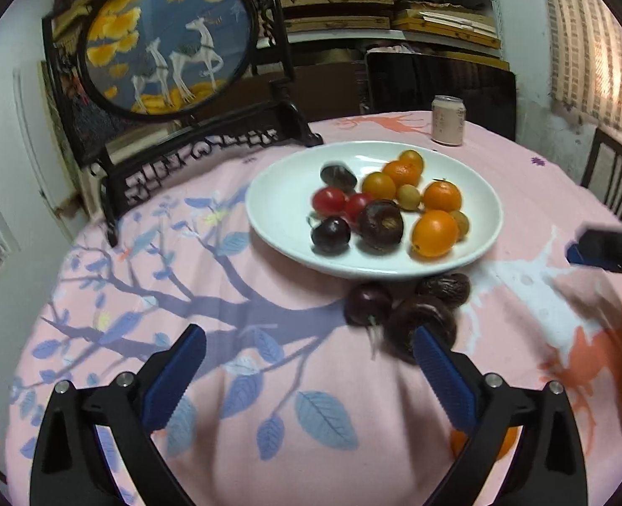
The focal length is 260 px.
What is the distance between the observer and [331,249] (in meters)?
0.20

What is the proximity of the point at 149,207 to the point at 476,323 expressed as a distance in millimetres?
438

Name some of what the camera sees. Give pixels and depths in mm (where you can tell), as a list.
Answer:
- pale drink can [448,120]: 368 mm
- pink tabletop [308,448]: 109 mm
- dark plum [367,303]: 155 mm
- white plate [283,204]: 267 mm
- dark wrinkled fruit [424,322]

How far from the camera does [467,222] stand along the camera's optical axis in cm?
19.5

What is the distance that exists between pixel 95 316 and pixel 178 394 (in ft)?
0.70

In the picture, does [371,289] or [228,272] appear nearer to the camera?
[371,289]

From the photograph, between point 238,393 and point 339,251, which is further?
point 339,251

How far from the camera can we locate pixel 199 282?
0.21 metres

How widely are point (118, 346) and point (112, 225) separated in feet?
0.72

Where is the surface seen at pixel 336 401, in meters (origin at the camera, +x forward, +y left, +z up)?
(0.129, -0.015, -0.084)

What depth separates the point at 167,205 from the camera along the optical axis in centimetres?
33.7

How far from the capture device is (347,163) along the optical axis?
13.01 inches

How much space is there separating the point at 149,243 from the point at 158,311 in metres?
0.12

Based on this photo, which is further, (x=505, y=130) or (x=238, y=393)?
(x=505, y=130)

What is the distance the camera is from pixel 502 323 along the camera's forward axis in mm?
144

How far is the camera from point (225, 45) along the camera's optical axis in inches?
12.13

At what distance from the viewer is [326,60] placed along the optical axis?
955 millimetres

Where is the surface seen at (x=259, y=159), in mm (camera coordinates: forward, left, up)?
(420, 88, 162)
